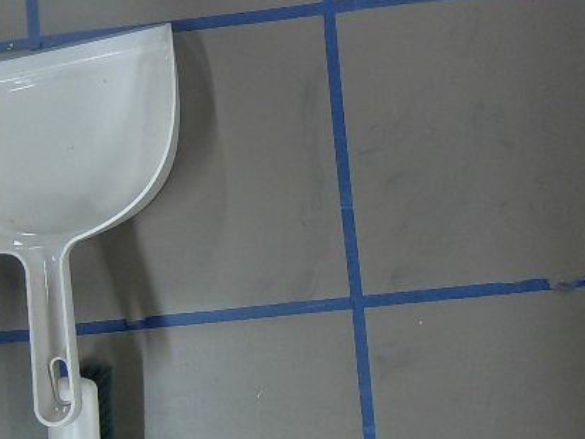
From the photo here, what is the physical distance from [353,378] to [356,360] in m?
0.015

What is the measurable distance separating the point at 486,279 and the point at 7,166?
0.400m

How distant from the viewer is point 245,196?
0.538 m

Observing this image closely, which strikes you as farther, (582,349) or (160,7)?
(160,7)

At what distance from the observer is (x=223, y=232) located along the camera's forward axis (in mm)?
538

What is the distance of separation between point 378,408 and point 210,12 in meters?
0.350

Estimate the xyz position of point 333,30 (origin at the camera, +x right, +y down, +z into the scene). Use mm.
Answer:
(33, -152, 540)

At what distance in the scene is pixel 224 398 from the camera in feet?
1.744

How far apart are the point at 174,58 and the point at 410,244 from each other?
23.3 centimetres

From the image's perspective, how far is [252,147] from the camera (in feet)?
1.770

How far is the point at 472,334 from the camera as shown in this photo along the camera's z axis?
52.1cm

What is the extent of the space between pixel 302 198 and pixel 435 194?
107 mm

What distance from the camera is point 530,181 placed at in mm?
524

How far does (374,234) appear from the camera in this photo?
0.530 metres

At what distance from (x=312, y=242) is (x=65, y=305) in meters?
0.194

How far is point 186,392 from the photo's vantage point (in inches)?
21.02

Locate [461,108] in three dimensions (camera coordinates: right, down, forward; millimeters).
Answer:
(135, -89, 530)

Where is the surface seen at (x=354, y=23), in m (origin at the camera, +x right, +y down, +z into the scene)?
(0.050, -0.157, 0.539)

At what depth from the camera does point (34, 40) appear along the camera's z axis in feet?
1.819
